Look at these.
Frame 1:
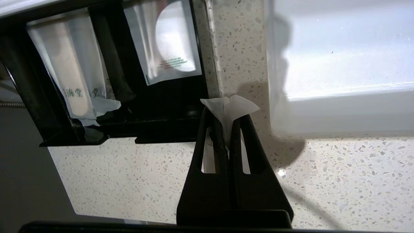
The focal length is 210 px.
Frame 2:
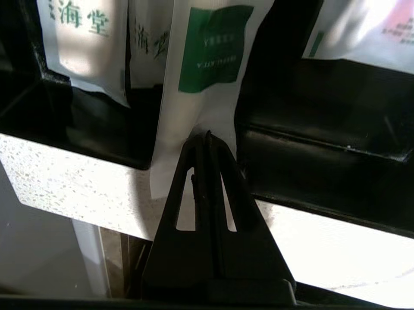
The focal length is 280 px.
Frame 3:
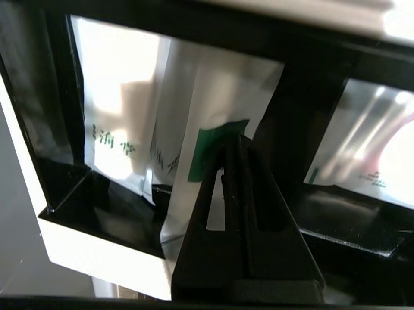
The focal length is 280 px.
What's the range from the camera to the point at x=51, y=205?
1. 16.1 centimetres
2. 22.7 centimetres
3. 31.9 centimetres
1

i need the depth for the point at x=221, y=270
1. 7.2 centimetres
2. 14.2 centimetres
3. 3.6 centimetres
1

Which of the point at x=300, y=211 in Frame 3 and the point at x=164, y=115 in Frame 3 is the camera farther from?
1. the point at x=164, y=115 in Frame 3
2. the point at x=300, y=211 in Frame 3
2

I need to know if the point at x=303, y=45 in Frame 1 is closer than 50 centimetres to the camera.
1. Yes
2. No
1

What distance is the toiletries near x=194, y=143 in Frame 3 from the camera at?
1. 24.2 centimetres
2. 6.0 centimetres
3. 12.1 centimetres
3

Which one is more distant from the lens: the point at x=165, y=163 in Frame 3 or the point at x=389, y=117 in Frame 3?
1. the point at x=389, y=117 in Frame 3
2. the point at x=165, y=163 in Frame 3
2

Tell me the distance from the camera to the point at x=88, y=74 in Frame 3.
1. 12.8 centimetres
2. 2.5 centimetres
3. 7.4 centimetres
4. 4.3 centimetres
1

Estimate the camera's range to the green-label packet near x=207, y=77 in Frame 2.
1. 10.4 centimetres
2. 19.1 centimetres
1

